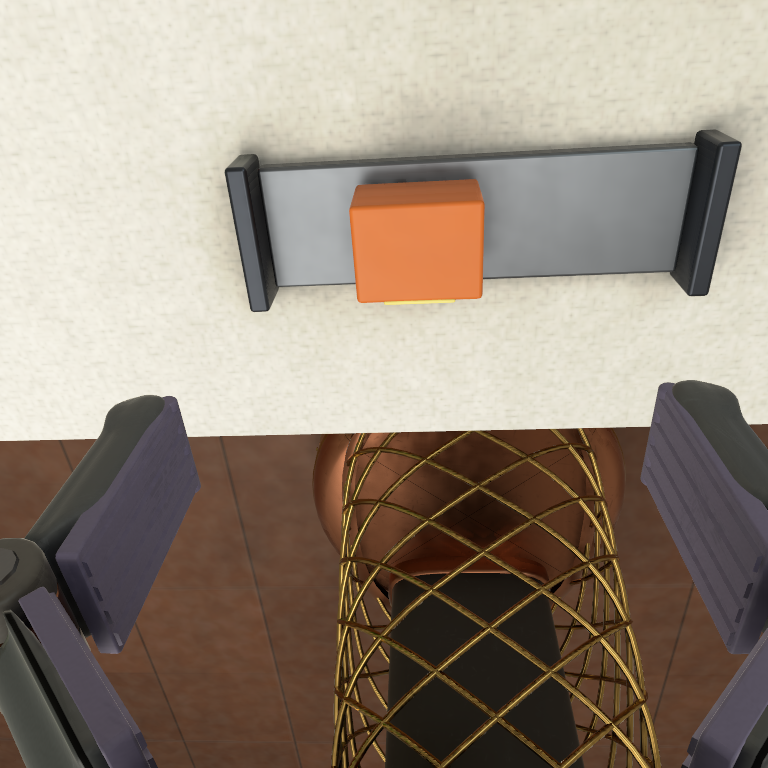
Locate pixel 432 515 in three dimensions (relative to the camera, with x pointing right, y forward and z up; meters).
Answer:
(0.063, 0.835, -0.171)

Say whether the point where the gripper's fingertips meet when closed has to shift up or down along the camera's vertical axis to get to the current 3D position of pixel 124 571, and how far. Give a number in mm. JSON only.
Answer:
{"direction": "down", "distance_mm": 21}

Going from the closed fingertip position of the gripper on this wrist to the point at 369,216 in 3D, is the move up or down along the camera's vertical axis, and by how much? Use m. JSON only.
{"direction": "up", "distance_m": 0.080}

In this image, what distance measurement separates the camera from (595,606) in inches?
41.80

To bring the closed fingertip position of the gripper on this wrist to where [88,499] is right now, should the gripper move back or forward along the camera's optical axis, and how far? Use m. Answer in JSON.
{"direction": "back", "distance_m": 0.031}

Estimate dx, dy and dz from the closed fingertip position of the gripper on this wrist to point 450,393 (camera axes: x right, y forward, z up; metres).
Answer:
(0.032, 0.232, 0.005)

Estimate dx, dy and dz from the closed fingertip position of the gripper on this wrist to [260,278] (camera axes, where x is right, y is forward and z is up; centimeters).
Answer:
(-6.5, 17.1, 6.1)

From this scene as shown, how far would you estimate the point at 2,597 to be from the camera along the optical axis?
8.8cm

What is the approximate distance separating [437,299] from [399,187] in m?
0.053

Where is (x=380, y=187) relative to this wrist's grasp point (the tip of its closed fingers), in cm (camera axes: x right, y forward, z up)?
(-0.8, 15.1, 9.9)

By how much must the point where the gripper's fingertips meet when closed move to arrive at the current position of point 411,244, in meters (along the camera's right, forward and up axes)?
(0.005, 0.135, 0.070)

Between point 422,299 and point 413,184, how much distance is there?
52 mm

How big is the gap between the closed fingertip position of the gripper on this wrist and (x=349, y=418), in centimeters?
24.6

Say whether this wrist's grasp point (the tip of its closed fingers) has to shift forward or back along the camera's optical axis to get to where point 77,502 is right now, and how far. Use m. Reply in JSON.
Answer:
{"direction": "back", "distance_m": 0.032}

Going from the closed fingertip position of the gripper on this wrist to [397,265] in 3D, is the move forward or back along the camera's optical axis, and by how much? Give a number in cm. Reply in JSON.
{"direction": "forward", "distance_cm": 14.1}

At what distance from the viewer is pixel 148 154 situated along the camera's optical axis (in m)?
0.303

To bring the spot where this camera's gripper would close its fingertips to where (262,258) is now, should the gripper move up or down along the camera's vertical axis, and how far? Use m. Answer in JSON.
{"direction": "up", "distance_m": 0.070}

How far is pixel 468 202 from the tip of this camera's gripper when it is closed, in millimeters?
154

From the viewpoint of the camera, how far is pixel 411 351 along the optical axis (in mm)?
354

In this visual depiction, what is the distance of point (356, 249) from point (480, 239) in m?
0.053
